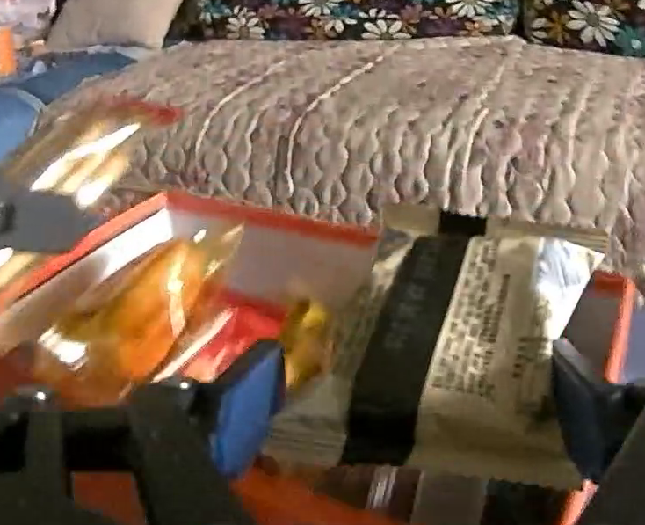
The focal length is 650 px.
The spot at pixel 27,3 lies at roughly 141.6 cm from the camera.
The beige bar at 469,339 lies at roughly 13.0 cm from the camera.
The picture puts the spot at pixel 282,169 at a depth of 86.3 cm.
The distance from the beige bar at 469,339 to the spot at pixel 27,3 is 162.9 cm.
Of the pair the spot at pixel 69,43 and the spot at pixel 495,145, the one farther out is the spot at pixel 69,43.
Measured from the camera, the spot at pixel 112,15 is 143.3 cm away.
